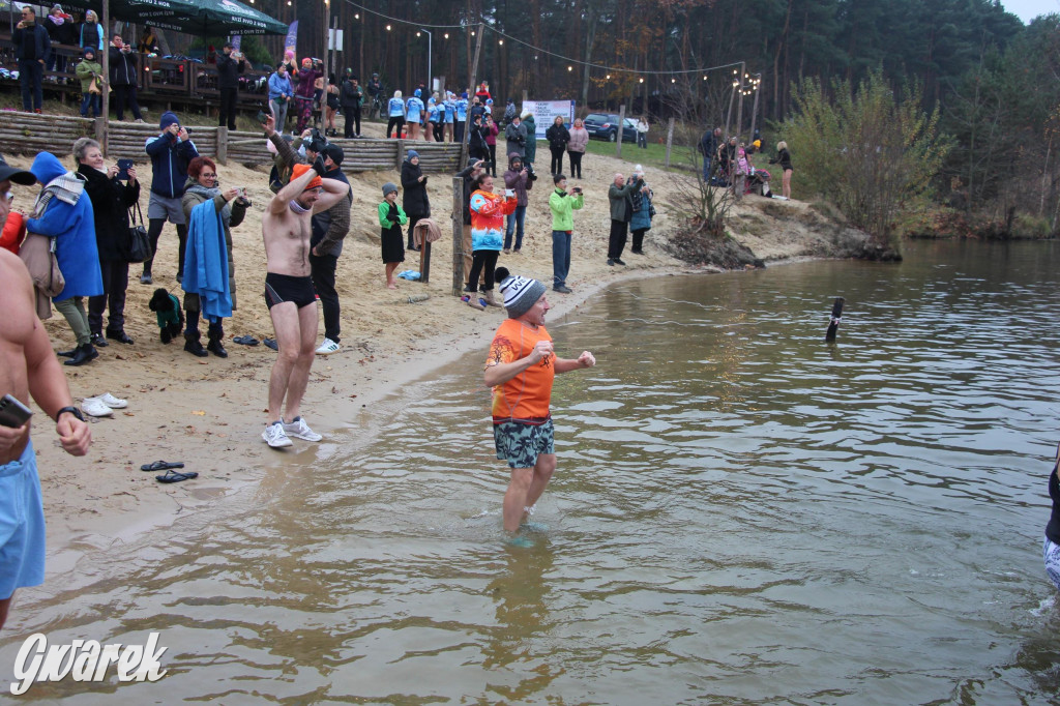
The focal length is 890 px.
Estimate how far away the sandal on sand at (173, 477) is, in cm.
615.2
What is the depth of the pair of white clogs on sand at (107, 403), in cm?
696.5
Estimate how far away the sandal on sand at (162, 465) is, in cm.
628.7
